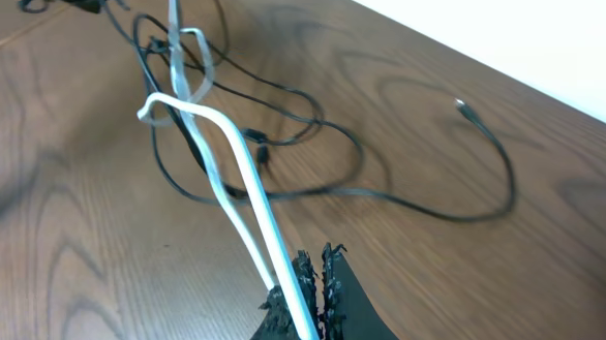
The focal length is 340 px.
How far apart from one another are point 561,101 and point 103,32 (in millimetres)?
846

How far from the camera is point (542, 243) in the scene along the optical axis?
30.2 centimetres

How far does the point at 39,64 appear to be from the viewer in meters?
0.73

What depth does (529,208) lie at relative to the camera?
32.0 centimetres

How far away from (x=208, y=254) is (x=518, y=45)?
425 mm

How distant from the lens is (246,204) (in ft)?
1.34

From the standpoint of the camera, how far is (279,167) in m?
0.42

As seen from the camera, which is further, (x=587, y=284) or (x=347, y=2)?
(x=347, y=2)

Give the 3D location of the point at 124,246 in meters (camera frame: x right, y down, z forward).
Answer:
(-0.221, 0.095, 0.419)

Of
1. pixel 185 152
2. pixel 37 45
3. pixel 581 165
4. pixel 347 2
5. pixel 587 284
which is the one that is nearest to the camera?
pixel 587 284

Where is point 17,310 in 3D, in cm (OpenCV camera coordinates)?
(-34.4, 16.9, 41.0)

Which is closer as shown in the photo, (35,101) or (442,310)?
(442,310)

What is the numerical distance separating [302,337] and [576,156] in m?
0.39

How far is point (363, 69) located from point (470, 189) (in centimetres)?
22.7

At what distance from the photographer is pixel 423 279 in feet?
1.03

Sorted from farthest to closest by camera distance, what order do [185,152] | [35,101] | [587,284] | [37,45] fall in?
[37,45]
[35,101]
[185,152]
[587,284]

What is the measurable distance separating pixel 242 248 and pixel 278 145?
0.14 m

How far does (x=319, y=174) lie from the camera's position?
403mm

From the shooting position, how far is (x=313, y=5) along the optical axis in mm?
591

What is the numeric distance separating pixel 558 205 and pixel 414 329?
0.18 metres

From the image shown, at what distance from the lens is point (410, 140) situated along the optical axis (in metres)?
0.40

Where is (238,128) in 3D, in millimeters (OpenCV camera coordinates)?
(-91, -59, 476)

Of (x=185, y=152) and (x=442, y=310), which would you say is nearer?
(x=442, y=310)
